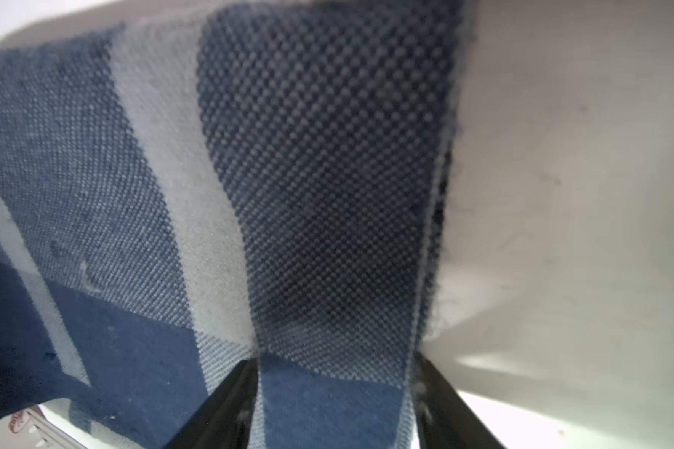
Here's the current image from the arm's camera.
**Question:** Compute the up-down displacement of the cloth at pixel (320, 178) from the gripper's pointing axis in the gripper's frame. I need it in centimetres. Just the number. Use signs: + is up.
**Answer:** 6.7

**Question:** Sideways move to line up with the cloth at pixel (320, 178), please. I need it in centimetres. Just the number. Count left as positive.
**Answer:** 0.3

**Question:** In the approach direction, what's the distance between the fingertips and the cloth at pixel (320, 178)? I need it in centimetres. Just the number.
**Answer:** 0.7

